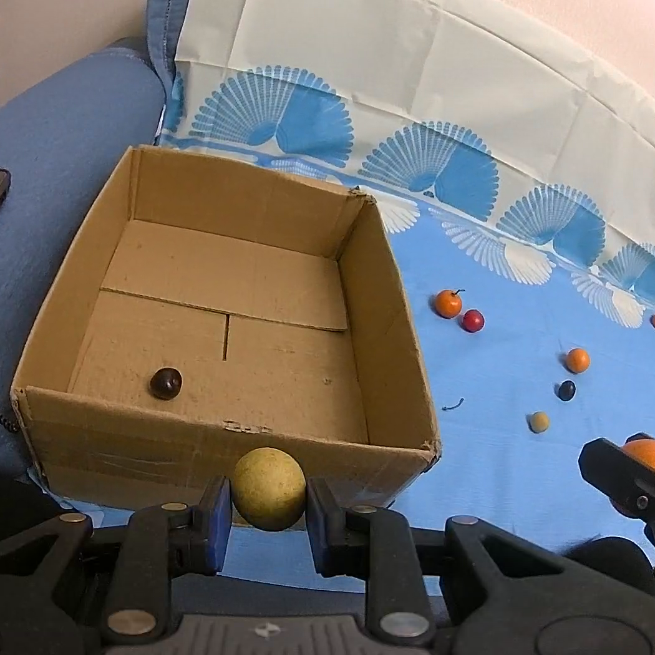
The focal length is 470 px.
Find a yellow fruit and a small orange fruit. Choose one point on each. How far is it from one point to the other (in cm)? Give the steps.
Yellow fruit: pixel (268, 480), depth ~ 13.4 cm
Small orange fruit: pixel (576, 362), depth ~ 58.4 cm
Offset in the image plane ~ 45.8 cm
Depth offset = 58.4 - 13.4 = 45.0 cm
Distance = sqrt(offset in the image plane**2 + depth offset**2) = sqrt(45.8**2 + 45.0**2) = 64.2 cm
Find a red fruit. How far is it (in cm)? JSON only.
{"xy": [472, 320], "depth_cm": 57.8}
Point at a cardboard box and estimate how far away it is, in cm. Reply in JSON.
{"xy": [254, 280], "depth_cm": 50.7}
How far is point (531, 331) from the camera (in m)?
0.626
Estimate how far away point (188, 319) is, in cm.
45.0
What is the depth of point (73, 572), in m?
0.077
